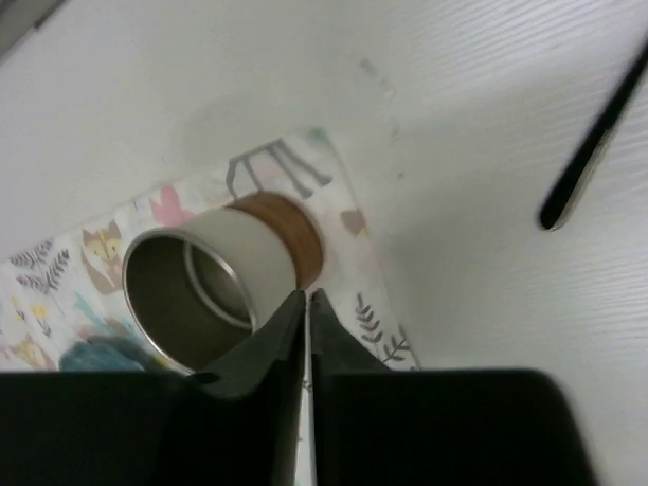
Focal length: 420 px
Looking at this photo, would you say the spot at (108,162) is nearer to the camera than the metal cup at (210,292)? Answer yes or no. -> No.
